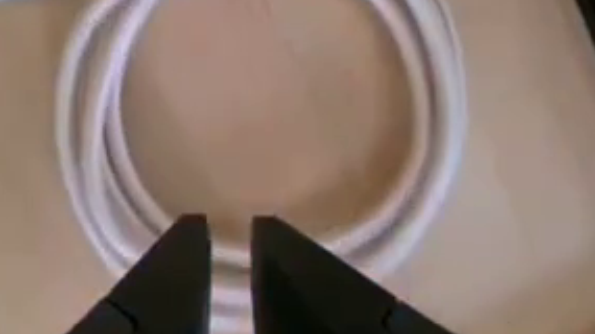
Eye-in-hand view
Operator: Estimate the true distance between the spot at pixel 366,136 and the spot at pixel 253,55. In metres, please. A rough figure will do. Tell me briefly.
Robot: About 0.05 m apart.
Operator: Depth estimate for the spot at pixel 531,115, please. In metres, please. A rough figure will do. Answer in a sentence.
Robot: It's roughly 0.27 m from the lens.
Operator: Tell me how far into the scene the spot at pixel 1,92 sits, measured from the camera. In metres, please. A rough figure will do. Tell me briefly.
Robot: About 0.21 m.
Operator: Tell me if the spot at pixel 314,305 is farther away than the spot at pixel 253,55. Yes or no?
Robot: No
Operator: How far away from the viewer does the spot at pixel 245,49 sit? In metres, please. A rough figure will do. Answer in a sentence.
Robot: The depth is 0.23 m.
Operator: Let me check the distance from the spot at pixel 314,305 to the spot at pixel 253,136. In metres, please. A rough figure will do. Tell me briefly.
Robot: Looks like 0.17 m.
